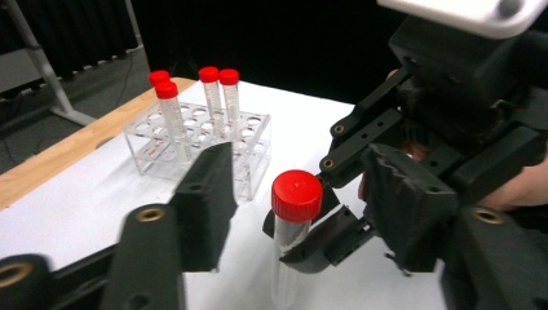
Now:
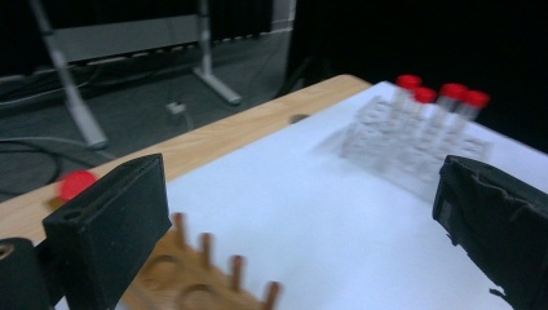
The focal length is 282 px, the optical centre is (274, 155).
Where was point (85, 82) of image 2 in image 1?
out of view
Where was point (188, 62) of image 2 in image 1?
[46, 103]
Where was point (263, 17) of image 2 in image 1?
[121, 34]
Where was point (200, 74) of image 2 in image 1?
[62, 113]
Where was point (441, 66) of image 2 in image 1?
[287, 43]
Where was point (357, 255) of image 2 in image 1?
hidden
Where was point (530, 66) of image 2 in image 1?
[350, 26]
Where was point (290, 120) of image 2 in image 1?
[96, 148]
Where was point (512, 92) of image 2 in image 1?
[347, 51]
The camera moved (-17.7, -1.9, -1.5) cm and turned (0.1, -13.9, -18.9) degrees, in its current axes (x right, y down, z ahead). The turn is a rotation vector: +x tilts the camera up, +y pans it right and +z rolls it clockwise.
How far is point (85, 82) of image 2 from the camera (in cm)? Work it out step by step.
In image 1: out of view, so can't triangulate
Depth ≈ 159.8 cm
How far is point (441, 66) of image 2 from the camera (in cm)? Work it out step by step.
In image 1: (287, 43)
Lens distortion: small
Corrected for the turn = (287, 43) rotated by (-0.1, 13.9, 18.9) degrees = (395, 60)
Parallax in x = 395 − 441 = -46 px
Pixels from centre = 395 − 274 = 121 px
Depth = (focal length × move right − pixels from centre × move ahead) ÷ parallax = (282 × (-17.7) − 121 × (-1.5)) ÷ (-46) = (-4991.4 − (-181.5)) ÷ (-46) = -4809.9 ÷ (-46) = 104.6 cm
